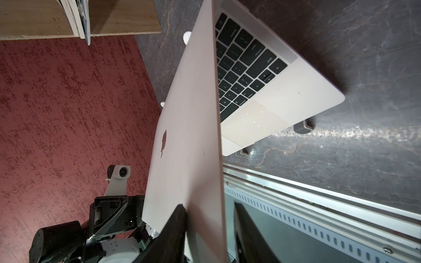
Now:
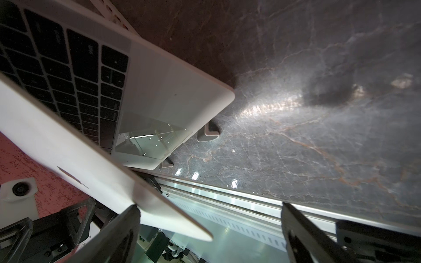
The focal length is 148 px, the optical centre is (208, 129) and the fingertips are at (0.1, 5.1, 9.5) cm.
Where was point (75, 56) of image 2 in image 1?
[257, 62]
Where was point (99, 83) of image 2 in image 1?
[255, 79]
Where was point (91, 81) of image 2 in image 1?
[251, 77]
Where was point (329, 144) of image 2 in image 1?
out of view
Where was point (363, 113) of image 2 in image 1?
out of view
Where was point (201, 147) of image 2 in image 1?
[286, 140]
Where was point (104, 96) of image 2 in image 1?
[249, 87]
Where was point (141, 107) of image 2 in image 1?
[267, 98]
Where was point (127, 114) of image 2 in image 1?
[252, 102]
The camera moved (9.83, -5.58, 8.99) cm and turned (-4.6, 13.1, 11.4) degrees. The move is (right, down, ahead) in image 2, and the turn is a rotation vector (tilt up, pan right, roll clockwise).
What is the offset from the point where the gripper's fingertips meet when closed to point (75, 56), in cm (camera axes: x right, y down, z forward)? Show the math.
Same point in image 1: (257, 62)
Lens distortion: small
Corrected for the turn = (257, 62) rotated by (4.6, -13.1, -11.4) degrees = (208, 45)
Disparity in x = 208 − 75 = 133 px
Pixels from centre = 208 − 208 = 0 px
Depth = (focal length × move right − pixels from centre × move ahead) ÷ disparity = (148 × 9.83 − 0 × 8.99) ÷ 133 = (1454.84 − 0) ÷ 133 = 1454.84 ÷ 133 = 10.9 cm
Right of the camera ≈ -9.8 cm
Down from the camera ≈ -5.1 cm
From the fingertips = (right, down, depth) − fingertips = (-9.8, -5.1, 10.9) − (0.1, 5.1, 9.5) = (-9.9, -10.2, 1.4) cm
Would closing now pinch that exact spot? no
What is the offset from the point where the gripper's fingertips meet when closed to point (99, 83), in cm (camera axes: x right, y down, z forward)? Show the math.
Same point in image 1: (255, 79)
Lens distortion: small
Corrected for the turn = (255, 79) rotated by (4.6, -13.1, -11.4) degrees = (209, 63)
Disparity in x = 209 − 99 = 110 px
Pixels from centre = 209 − 208 = 1 px
Depth = (focal length × move right − pixels from centre × move ahead) ÷ disparity = (148 × 9.83 − 1 × 8.99) ÷ 110 = (1454.84 − 8.99) ÷ 110 = 1445.85 ÷ 110 = 13.1 cm
Right of the camera ≈ -9.6 cm
Down from the camera ≈ -3.8 cm
From the fingertips = (right, down, depth) − fingertips = (-9.6, -3.8, 13.1) − (0.1, 5.1, 9.5) = (-9.7, -8.9, 3.6) cm
Would closing now pinch that exact spot? no
